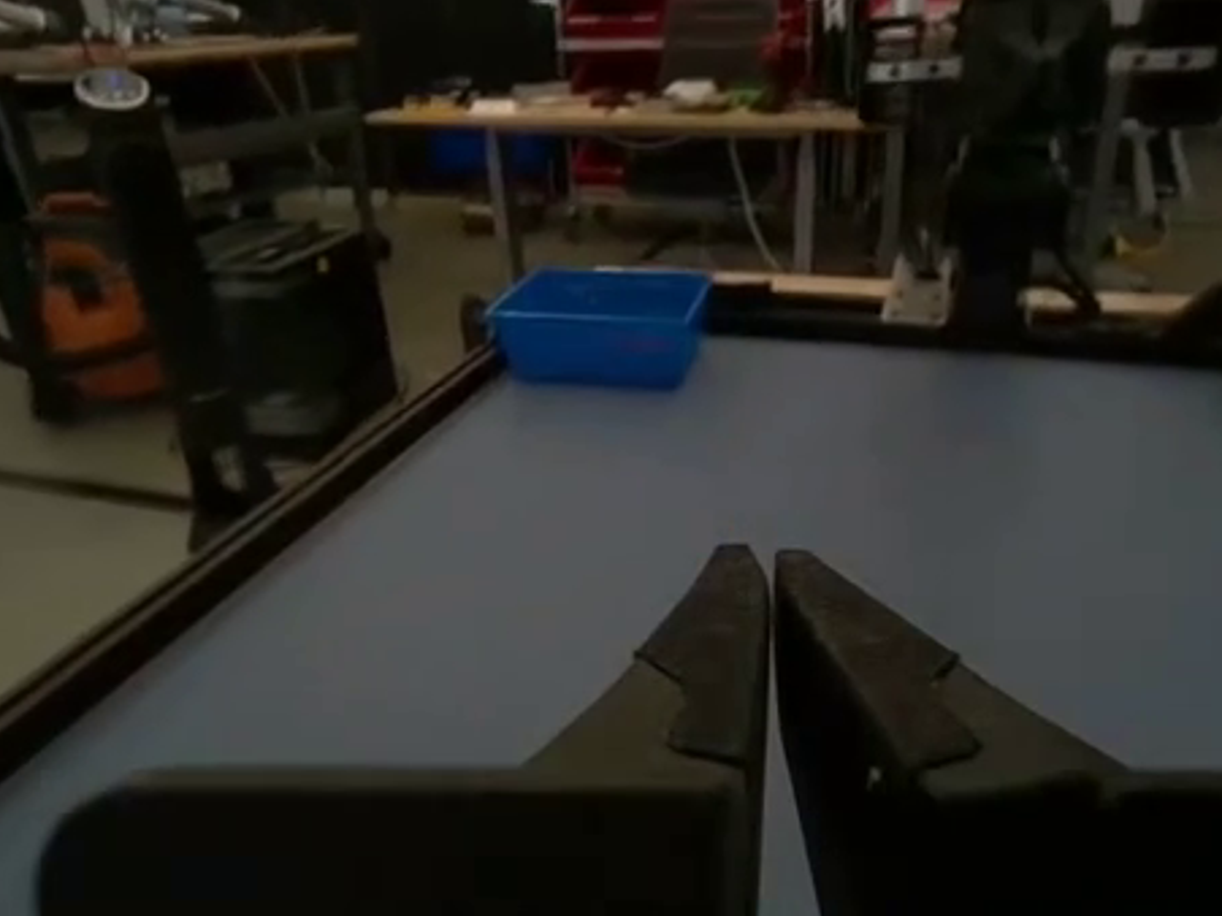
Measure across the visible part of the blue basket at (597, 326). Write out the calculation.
Real span ≈ 14.7 cm
Edges: (494, 326), (700, 331)
Apparent span = √((700 - 494)² + (331 - 326)²) = 206 px
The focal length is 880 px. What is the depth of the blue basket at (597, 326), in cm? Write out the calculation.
Distance from the camera = focal length × real span / apparent span = 880 × 14.7 / 206 = 62.8 cm
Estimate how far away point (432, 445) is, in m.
0.571
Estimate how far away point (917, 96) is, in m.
0.480
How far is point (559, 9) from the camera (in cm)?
372.2
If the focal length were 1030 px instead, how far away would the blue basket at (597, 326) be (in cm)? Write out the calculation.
Distance from the camera = focal length × real span / apparent span = 1030 × 14.7 / 206 = 73.5 cm
